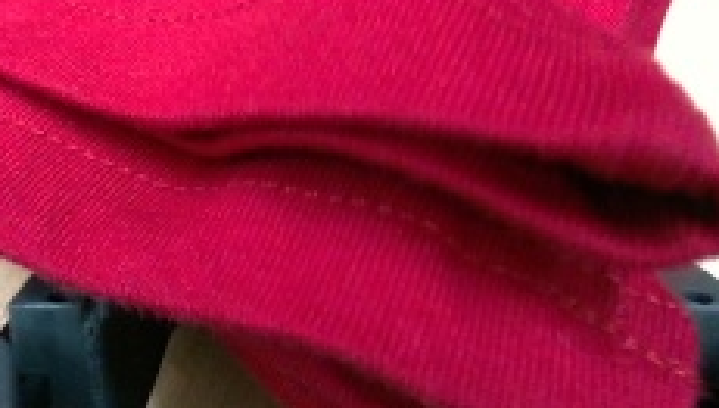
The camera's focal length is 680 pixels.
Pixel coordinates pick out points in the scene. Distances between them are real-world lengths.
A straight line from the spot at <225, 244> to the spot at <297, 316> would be 1.2 cm long.
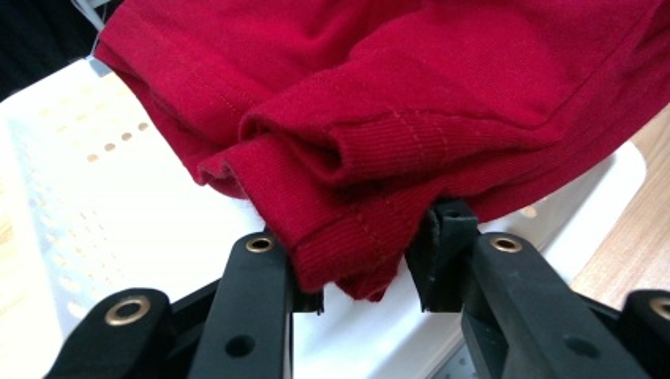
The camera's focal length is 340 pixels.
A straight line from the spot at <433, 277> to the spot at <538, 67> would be 7.8 cm long.
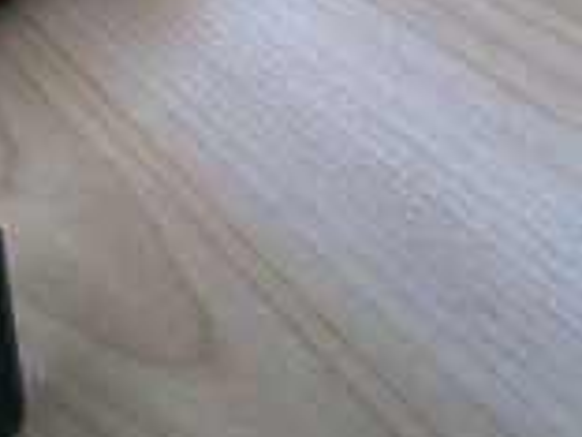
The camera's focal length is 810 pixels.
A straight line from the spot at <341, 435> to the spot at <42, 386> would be 3.6 cm long.
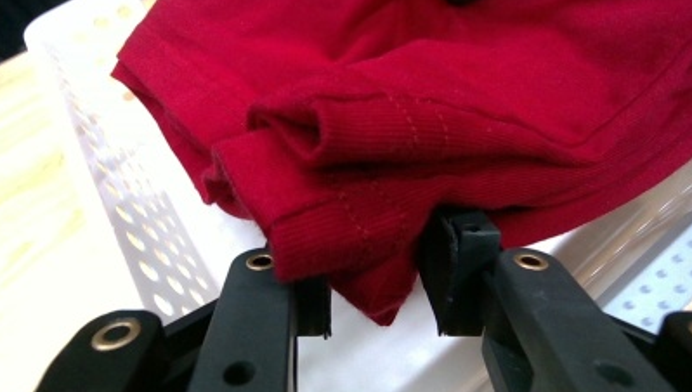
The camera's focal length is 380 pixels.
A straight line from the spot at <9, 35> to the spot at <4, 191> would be 192.8 cm long.
